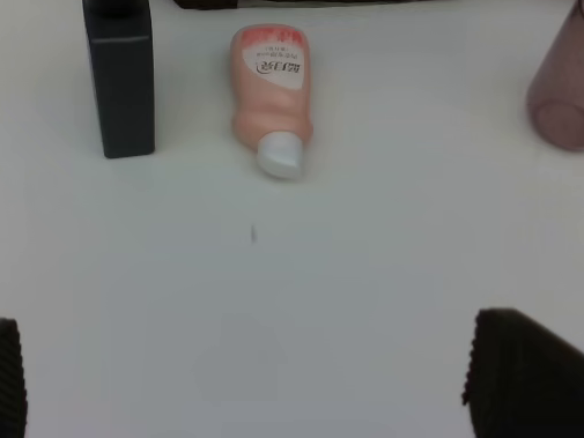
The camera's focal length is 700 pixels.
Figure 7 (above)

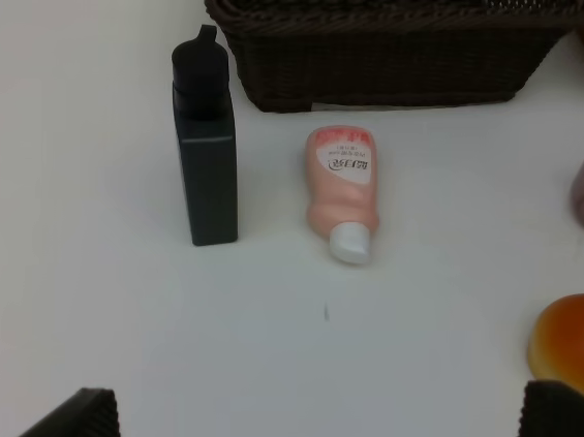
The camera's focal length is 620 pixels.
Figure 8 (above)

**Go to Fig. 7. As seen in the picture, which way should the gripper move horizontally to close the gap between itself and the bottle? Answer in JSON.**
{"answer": "left"}

